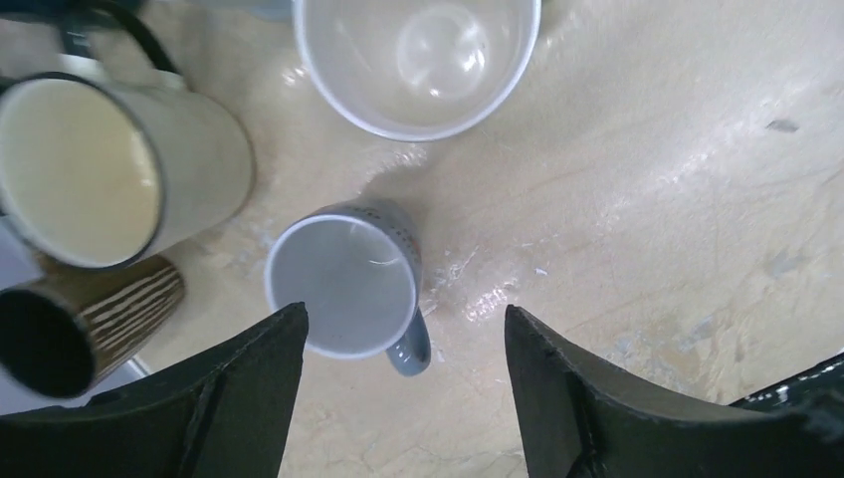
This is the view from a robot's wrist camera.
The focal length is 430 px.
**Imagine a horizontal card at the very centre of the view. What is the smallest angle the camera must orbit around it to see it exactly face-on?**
Roughly 18°.

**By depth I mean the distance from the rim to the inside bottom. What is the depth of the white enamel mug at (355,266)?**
Roughly 8.8cm.

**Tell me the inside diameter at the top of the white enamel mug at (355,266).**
Roughly 6.3cm.

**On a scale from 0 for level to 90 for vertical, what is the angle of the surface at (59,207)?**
Roughly 74°.

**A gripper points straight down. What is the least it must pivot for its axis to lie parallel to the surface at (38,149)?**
Roughly 19°.

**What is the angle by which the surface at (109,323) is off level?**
Roughly 83°.

